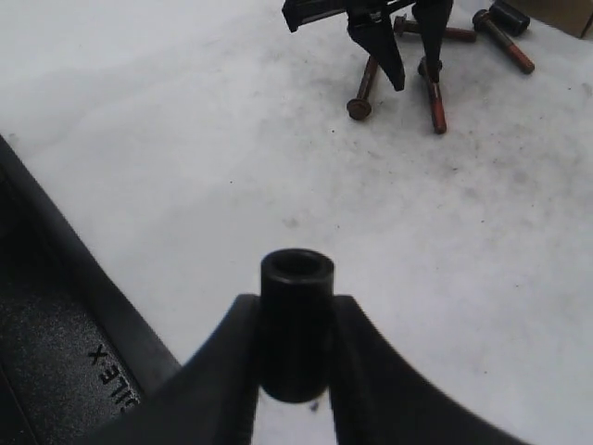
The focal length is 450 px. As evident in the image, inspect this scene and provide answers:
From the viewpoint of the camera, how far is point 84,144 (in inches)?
15.98

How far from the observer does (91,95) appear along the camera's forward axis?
436 millimetres

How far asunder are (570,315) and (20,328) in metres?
0.364

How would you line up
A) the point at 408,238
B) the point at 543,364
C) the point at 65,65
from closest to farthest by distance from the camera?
the point at 543,364
the point at 408,238
the point at 65,65

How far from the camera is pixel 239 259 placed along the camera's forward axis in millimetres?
334

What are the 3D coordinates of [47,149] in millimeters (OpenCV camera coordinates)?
(-220, -47, 407)

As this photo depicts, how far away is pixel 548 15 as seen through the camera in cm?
40.8

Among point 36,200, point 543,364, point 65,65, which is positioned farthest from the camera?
point 65,65

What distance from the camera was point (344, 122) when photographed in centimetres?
38.7

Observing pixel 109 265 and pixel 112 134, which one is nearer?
pixel 109 265

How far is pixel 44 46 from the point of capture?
1.574 feet

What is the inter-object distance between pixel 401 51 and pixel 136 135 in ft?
0.825

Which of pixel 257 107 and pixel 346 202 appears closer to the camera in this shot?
pixel 346 202

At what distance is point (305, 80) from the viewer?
41.7cm

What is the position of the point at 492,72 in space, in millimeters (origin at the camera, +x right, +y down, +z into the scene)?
(170, -112, 397)

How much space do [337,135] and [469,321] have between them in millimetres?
175

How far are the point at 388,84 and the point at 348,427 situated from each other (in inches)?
13.92

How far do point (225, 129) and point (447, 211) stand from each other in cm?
19.7

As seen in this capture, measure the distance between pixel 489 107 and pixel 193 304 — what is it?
28.3cm

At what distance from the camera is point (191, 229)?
0.351 m

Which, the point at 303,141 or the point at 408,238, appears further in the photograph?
the point at 303,141

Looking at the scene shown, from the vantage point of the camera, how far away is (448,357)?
0.285m

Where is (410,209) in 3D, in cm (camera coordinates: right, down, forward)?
(8.5, 0.6, 33.9)
